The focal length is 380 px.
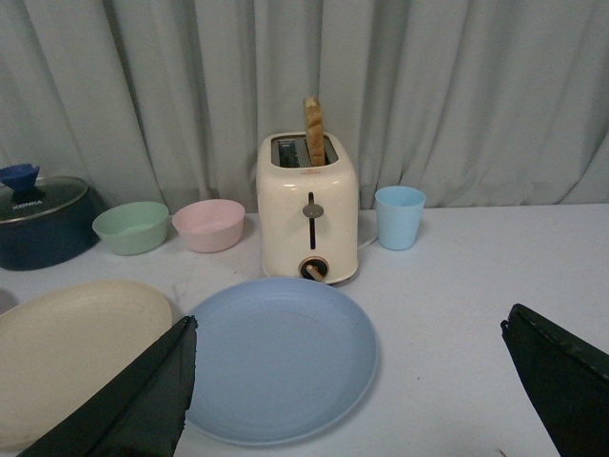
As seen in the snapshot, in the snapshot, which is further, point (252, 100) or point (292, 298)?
point (252, 100)

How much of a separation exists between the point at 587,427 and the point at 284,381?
1.140ft

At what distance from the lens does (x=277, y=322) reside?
0.468 meters

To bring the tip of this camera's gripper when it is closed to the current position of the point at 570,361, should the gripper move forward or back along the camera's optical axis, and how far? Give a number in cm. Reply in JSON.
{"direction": "back", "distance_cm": 2.5}

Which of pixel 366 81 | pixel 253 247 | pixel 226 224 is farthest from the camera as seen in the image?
pixel 226 224

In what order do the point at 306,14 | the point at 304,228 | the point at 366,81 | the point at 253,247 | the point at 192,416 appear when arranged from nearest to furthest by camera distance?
the point at 192,416 < the point at 304,228 < the point at 306,14 < the point at 366,81 < the point at 253,247

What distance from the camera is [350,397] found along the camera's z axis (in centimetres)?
36.4

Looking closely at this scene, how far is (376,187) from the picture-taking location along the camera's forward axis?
0.688 m

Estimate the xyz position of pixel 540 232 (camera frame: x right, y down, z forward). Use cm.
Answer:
(40.3, -0.1, 64.1)

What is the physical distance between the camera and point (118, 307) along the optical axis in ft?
1.635

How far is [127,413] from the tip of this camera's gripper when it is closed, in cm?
5.2

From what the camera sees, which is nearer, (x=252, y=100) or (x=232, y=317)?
(x=232, y=317)

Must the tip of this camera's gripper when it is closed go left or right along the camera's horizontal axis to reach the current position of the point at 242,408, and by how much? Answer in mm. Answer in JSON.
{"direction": "left", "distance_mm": 69}

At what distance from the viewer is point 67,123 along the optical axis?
61.6 cm

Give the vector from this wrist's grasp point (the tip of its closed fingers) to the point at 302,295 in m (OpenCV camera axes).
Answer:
(-0.012, 0.059, 0.396)

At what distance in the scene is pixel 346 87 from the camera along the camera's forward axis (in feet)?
1.872

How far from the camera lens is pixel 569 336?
81 millimetres

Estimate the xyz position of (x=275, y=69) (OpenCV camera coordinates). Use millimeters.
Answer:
(-44, -245, 564)

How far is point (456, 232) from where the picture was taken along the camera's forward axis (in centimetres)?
65.0

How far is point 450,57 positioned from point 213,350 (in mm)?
523

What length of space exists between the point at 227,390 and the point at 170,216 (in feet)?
1.406

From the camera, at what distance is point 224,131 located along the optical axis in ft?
2.013

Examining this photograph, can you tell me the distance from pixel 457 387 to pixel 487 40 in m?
0.491

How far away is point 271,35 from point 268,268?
0.330m

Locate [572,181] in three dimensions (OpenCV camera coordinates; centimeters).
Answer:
(49.2, -9.5, 69.1)

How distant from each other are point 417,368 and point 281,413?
15.2 centimetres

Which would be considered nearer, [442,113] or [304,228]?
[304,228]
